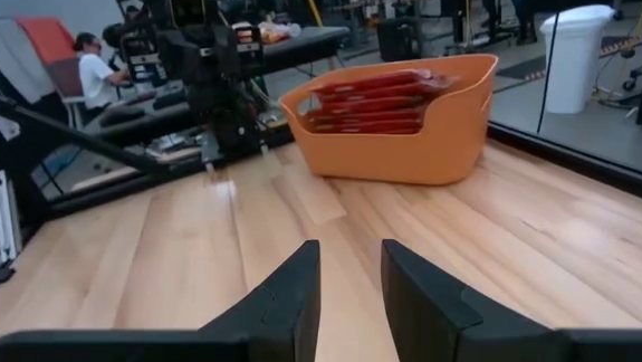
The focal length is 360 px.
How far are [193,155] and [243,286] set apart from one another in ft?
1.368

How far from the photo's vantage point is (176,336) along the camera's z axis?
0.034 metres

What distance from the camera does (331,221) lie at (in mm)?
436

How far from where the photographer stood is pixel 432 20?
484.1 centimetres

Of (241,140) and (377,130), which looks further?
(241,140)

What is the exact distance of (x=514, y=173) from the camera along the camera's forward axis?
438mm

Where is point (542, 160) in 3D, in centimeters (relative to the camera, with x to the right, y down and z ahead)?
(27.5, -2.6, 45.0)

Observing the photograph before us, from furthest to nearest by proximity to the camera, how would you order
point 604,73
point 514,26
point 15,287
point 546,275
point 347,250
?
point 514,26 > point 604,73 > point 15,287 > point 347,250 > point 546,275

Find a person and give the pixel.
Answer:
[97, 65]

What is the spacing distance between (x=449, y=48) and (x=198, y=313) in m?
4.923

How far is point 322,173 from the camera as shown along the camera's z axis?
0.533 meters

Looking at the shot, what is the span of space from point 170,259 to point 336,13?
541.4 cm

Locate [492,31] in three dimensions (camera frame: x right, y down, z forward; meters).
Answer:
(2.159, -1.871, 4.575)

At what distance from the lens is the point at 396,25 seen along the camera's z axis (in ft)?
15.582

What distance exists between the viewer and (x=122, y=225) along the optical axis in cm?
55.7

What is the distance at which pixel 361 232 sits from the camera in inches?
15.86

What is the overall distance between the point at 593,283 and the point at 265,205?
37.5 centimetres

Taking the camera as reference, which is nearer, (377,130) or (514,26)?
(377,130)
